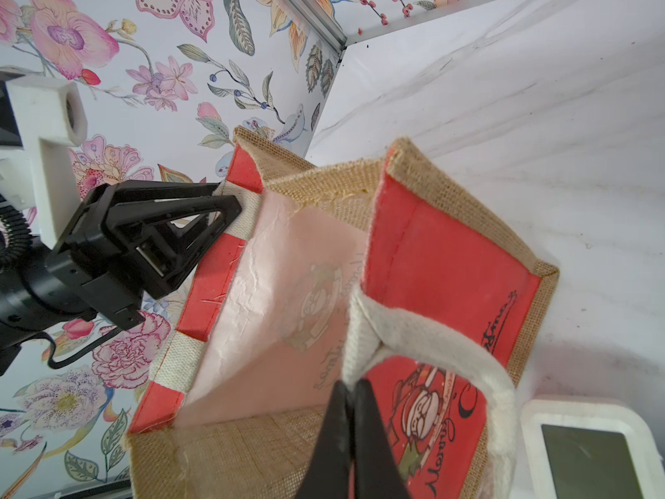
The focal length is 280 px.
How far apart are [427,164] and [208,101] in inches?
22.11

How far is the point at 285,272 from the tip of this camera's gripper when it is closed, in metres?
0.182

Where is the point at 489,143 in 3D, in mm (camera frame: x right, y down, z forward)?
(183, -115, 309)

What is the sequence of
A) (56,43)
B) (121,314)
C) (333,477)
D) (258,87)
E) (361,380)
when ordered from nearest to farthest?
(333,477)
(361,380)
(121,314)
(56,43)
(258,87)

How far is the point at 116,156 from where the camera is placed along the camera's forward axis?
19.17 inches

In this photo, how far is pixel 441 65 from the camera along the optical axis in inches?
14.99

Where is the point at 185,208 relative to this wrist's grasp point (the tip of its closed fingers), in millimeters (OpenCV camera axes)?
(-110, -75, 108)

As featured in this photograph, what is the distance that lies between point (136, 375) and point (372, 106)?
67.2cm

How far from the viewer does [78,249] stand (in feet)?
0.618

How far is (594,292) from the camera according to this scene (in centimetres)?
22.0

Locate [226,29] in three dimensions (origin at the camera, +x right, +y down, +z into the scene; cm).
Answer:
(-19.1, -37.4, 50.7)

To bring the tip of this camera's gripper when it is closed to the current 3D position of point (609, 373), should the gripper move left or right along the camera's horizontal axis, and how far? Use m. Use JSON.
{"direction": "right", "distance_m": 0.208}

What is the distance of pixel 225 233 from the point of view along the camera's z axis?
24.4 cm

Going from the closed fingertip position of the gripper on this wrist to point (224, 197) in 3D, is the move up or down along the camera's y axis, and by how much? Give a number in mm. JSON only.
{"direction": "up", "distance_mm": 86}

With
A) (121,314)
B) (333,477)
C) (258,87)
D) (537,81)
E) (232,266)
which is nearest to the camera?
(333,477)

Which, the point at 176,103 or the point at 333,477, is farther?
the point at 176,103

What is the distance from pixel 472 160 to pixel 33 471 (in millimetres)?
880

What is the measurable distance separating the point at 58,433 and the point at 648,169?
0.915 metres

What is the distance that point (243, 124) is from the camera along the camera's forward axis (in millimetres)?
577

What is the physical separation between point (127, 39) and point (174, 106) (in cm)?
10.0

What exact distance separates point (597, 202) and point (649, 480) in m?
0.187

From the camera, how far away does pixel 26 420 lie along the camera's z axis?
1.725 ft

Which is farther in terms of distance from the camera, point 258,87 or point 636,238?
point 258,87

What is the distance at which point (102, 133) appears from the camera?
0.469 metres

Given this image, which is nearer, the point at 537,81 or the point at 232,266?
the point at 232,266

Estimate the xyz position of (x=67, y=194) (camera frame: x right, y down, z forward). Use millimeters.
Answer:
(-176, -34, 196)

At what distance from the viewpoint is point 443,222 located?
0.109 m
